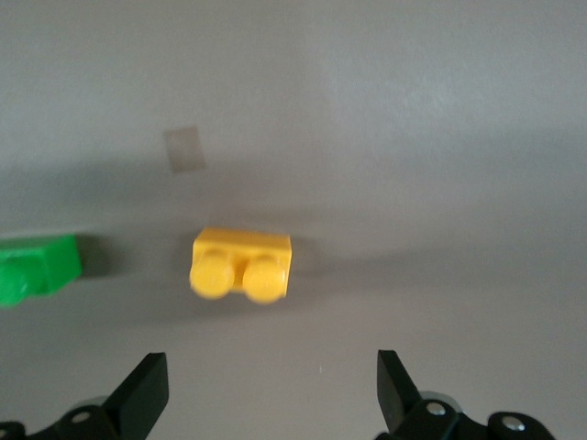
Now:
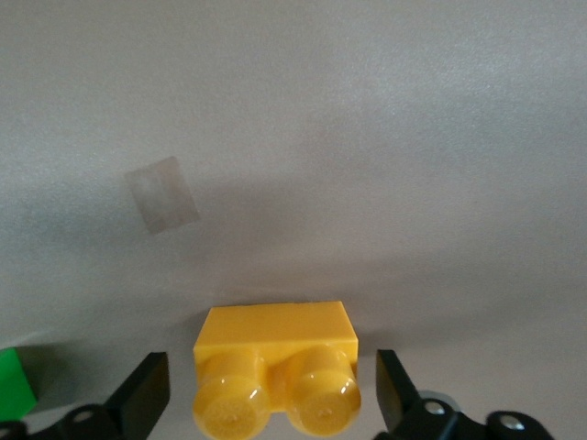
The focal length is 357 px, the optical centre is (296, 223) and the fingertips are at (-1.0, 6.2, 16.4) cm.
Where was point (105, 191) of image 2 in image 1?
[147, 140]
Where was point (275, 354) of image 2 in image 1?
[242, 253]
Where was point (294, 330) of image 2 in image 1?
[255, 244]
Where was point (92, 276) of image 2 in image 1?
[131, 195]
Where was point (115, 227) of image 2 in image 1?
[150, 165]
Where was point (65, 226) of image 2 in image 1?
[118, 160]
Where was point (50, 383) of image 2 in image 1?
[94, 260]
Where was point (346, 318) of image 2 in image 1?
[289, 243]
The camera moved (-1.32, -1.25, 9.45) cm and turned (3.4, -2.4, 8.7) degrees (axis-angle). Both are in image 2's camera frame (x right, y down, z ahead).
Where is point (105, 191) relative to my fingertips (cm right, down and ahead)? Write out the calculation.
Match in image 1: (147, 140)
Lens distortion: small
Without the rotation = (147, 140) rotated by (-3.4, 2.4, -8.7) degrees = (157, 185)
Disparity in x = 157 − 105 = 52 px
Pixels from centre = 157 − 296 = -139 px
Depth = (focal length × move right − pixels from centre × move ahead) / disparity = (357 × (-1.32) − (-139) × 9.45) / 52 = (-471.24 − (-1313.55)) / 52 = 842.31 / 52 = 16.2 cm
Right of the camera = (x − centre x) × depth / focal length = (105 − 296) × 16.2 / 357 = -8.7 cm
Down from the camera = (y − centre y) × depth / focal length = (191 − 223) × 16.2 / 357 = -1.5 cm
From the fingertips = (right, down, depth) − fingertips = (-8.7, -1.5, 16.2) − (-1.0, 6.2, 16.4) = (-7.7, -7.7, -0.2) cm
Would closing now pinch that exact spot? no
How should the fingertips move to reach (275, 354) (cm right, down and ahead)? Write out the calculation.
Match in image 1: (242, 253)
Lens distortion: small
Without the rotation = (242, 253) rotated by (-3.4, 2.4, -8.7) degrees = (264, 281)
Disparity in y = 281 − 354 = -73 px
Pixels from centre = 281 − 223 = 58 px
Depth = (focal length × move down − pixels from centre × move ahead) / disparity = (357 × (-1.25) − 58 × 9.45) / (-73) = (-446.25 − 548.1) / (-73) = -994.35 / (-73) = 13.6 cm
Right of the camera = (x − centre x) × depth / focal length = (275 − 296) × 13.6 / 357 = -0.8 cm
Down from the camera = (y − centre y) × depth / focal length = (354 − 223) × 13.6 / 357 = 5.0 cm
From the fingertips = (right, down, depth) − fingertips = (-0.8, 5.0, 13.6) − (-1.0, 6.2, 16.4) = (0.2, -1.2, -2.8) cm
Would closing now pinch that exact spot? maybe
